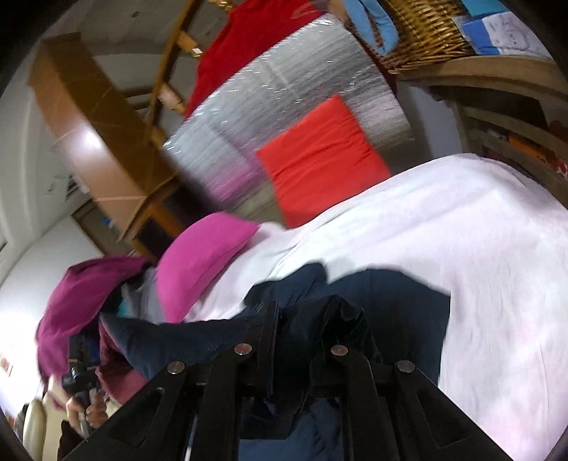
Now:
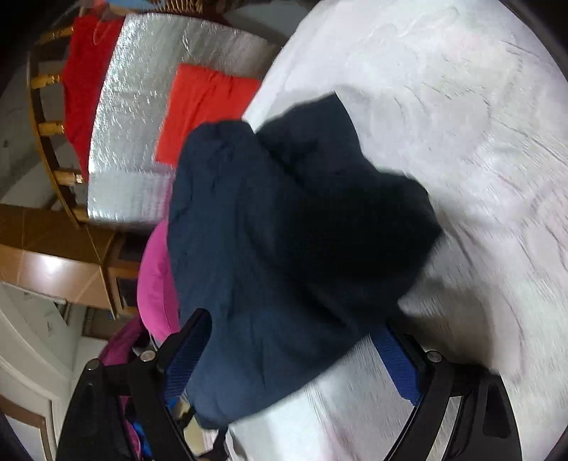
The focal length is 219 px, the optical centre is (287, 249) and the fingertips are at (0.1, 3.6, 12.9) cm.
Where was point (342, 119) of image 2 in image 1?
[433, 322]
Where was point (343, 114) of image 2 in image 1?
[441, 323]
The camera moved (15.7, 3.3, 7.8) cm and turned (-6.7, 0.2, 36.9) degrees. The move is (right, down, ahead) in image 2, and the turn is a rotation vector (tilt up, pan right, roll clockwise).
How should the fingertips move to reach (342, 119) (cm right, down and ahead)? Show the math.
Match in image 1: (433, 322)
Lens distortion: too large to triangulate
Estimated depth ≈ 14.7 cm
Right of the camera ≈ 4.3 cm
Down from the camera ≈ -10.3 cm
From the fingertips = (right, down, depth) − fingertips = (4.3, -10.3, 14.7) − (0.1, 3.6, 12.9) = (4.2, -13.9, 1.8) cm
If I closed now, would that point be between the fingertips? no
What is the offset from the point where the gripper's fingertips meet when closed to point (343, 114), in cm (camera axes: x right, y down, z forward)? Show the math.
Match in image 1: (441, 323)
Lens distortion: too large to triangulate
Estimated depth ≈ 14.8 cm
Right of the camera ≈ 4.5 cm
Down from the camera ≈ -11.0 cm
From the fingertips = (right, down, depth) − fingertips = (4.5, -11.0, 14.8) − (0.1, 3.6, 12.9) = (4.4, -14.6, 1.9) cm
If I closed now, would that point be between the fingertips? no
